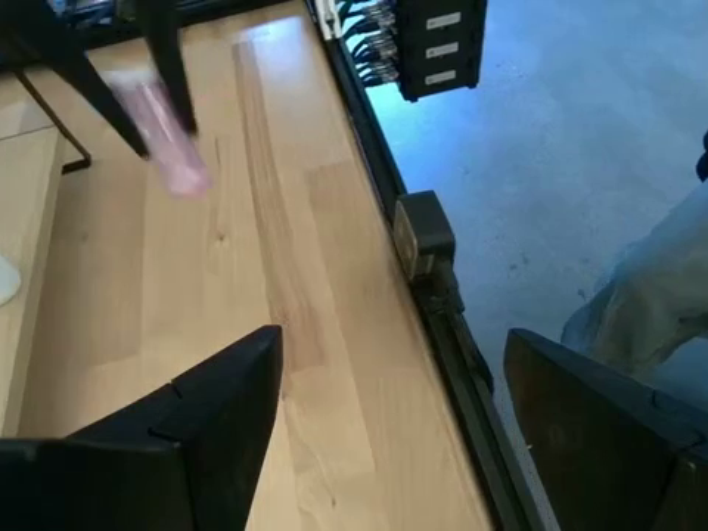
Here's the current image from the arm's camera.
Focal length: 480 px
(1) In this image, which is closer: the spot at pixel <388, 221> or the spot at pixel <581, 394>?
Solution: the spot at pixel <581, 394>
(2) Using depth, how far is the spot at pixel <0, 25> from the spot at pixel <580, 273>?
Solution: around 127.1cm
(3) What depth would a depth sensor at the camera report for the spot at pixel <356, 252>?
Solution: around 36.0cm
